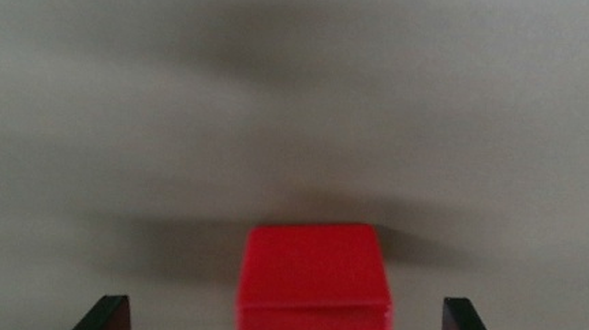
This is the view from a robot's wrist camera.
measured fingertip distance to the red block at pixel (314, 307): 0.9 centimetres
